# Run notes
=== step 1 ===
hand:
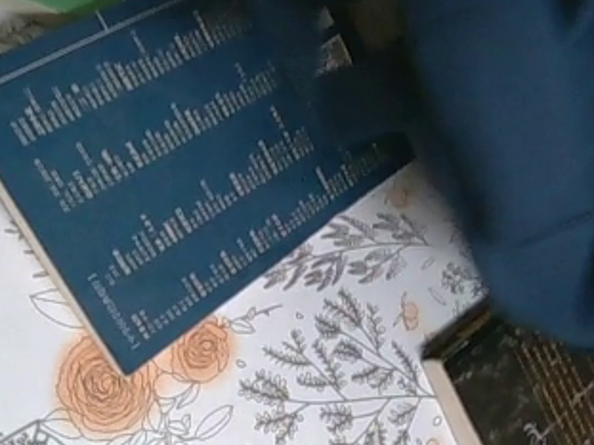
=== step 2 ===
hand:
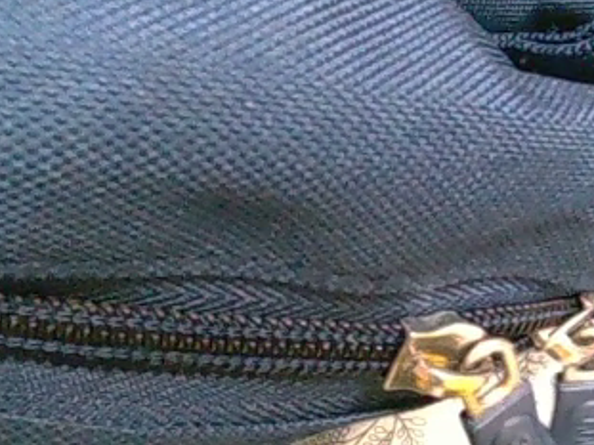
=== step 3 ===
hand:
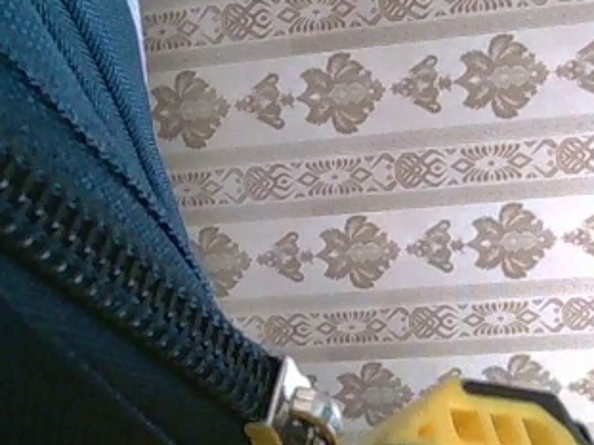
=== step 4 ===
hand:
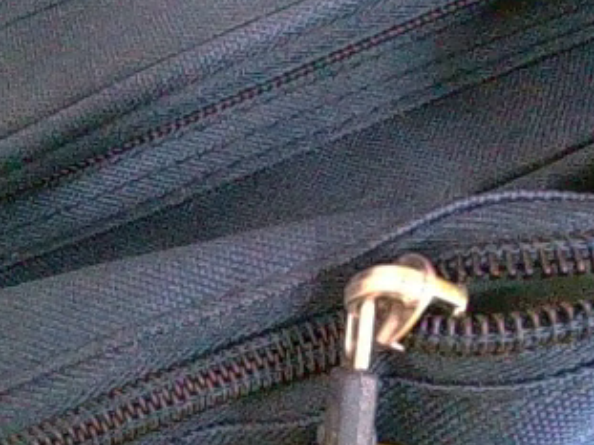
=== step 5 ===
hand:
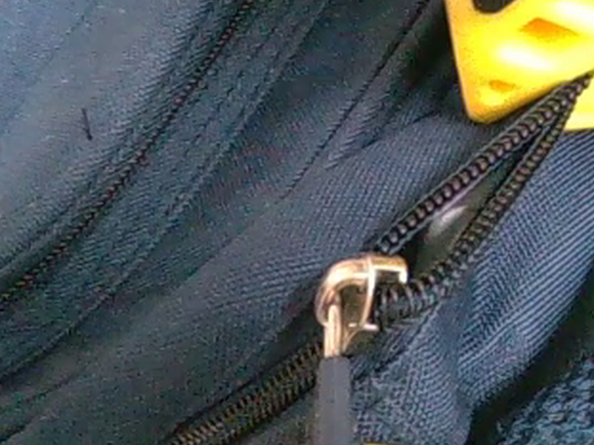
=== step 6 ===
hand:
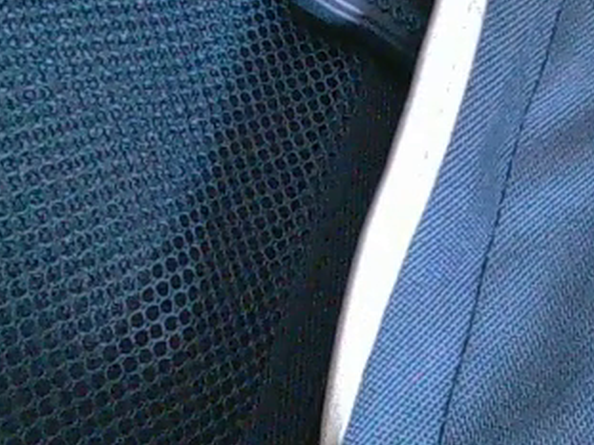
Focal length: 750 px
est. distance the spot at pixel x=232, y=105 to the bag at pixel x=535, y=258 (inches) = 2
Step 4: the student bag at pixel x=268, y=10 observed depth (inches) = 4
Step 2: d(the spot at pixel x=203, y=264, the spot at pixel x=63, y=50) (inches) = 1
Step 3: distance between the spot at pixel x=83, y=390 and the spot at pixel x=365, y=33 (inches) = 23
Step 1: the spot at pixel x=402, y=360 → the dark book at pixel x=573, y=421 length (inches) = 5
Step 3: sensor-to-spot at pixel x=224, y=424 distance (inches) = 3
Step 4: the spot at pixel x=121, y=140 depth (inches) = 5
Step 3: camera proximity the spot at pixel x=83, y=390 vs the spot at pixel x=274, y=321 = spot at pixel x=83, y=390
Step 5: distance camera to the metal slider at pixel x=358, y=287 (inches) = 4
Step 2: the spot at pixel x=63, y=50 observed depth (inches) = 2
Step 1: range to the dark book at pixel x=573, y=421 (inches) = 16
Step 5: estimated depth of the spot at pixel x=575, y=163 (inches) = 5
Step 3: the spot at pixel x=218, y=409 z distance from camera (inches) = 3
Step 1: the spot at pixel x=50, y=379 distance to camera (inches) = 11
